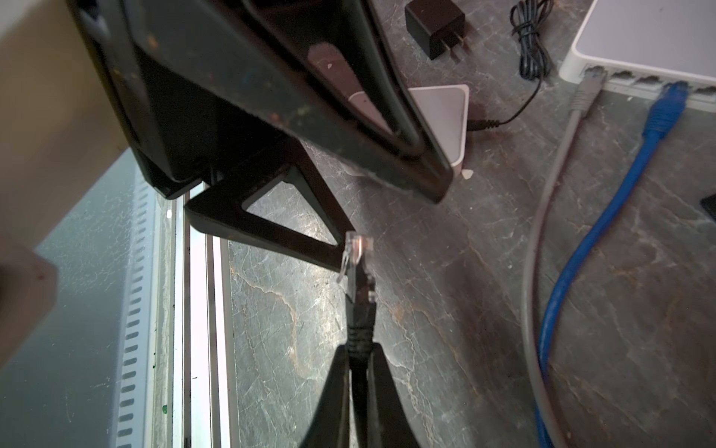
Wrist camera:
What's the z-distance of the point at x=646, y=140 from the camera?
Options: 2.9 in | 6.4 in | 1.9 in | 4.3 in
6.4 in
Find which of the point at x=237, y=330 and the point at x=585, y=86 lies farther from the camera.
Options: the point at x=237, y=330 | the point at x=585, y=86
the point at x=237, y=330
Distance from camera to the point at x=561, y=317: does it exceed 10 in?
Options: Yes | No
No
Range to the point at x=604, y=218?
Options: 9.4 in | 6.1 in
6.1 in
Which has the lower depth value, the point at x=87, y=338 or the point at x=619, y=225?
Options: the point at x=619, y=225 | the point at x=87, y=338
the point at x=619, y=225
